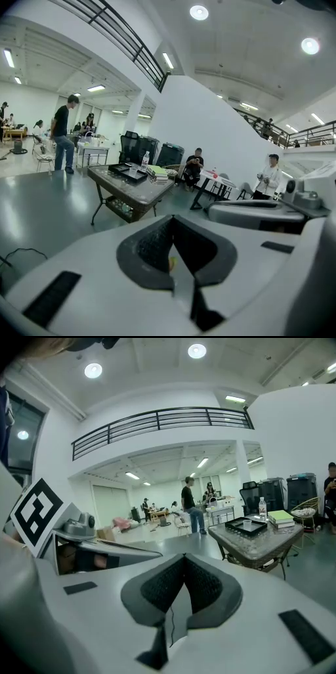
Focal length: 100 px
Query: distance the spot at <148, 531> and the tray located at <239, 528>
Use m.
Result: about 4.11 metres
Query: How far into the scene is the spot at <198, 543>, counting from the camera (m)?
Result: about 1.88 metres
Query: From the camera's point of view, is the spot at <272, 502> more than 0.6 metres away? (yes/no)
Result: yes
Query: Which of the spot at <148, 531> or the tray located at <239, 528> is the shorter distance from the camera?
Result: the tray located at <239, 528>
